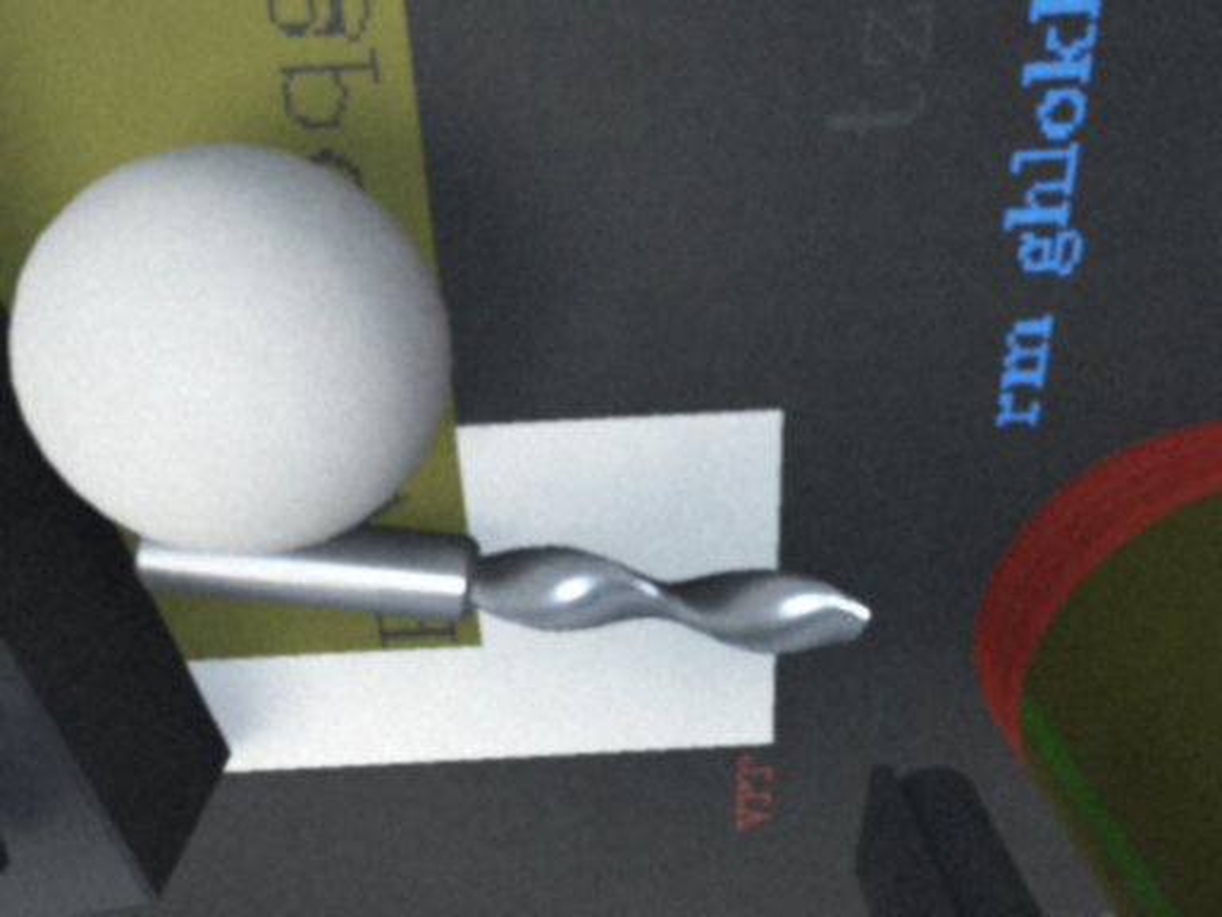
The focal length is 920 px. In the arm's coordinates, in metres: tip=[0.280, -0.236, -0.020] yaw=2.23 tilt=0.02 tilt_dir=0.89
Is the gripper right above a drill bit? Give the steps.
Drill bit: pixel (511, 586)
Where the gripper would land: (467, 649)
Gap right in the picture: about 0.007 m
Gap up in the picture: about 0.016 m
Picture right, in the arm's axes = (cos(yaw), sin(yaw)) = (cos(2.23), sin(2.23)) = (-0.612, 0.790)
Picture up, in the arm's axes = (-sin(yaw), cos(yaw)) = (-0.790, -0.612)
Move = gap right * picture right + gap up * picture up = 0.007 * (-0.612, 0.790) + 0.016 * (-0.790, -0.612) = (-0.017, -0.004) m
Target = tip + move = (0.280, -0.236) + (-0.017, -0.004) = (0.263, -0.240) m
Distance to move = sqrt((-0.017)^2 + (-0.004)^2) = 0.017 m
Lined up (within 0.02 m)? 0.017 < 0.02, so yes
